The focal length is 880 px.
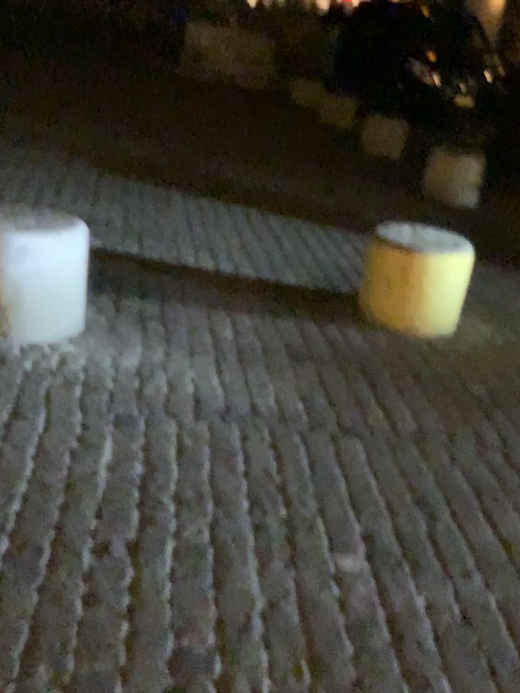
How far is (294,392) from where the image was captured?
343cm

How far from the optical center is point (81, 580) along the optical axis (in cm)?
212

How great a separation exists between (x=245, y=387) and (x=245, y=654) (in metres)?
1.55

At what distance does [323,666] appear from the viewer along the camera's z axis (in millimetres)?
1937

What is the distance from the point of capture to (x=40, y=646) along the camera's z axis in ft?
6.18

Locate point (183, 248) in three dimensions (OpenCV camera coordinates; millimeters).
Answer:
(-418, -539, 4891)

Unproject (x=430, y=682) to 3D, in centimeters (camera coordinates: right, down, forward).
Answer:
(38, 75, 193)

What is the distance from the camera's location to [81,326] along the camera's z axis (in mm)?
3642

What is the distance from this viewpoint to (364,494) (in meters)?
2.72

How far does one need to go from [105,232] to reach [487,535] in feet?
10.0

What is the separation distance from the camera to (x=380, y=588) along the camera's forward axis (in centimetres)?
225

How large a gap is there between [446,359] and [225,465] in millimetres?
1583

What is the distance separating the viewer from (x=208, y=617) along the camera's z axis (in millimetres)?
2052

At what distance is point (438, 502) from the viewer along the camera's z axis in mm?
2732

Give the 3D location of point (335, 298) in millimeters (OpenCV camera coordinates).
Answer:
(393, -252, 4569)

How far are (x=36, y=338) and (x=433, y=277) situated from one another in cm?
181

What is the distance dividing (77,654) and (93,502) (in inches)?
24.6
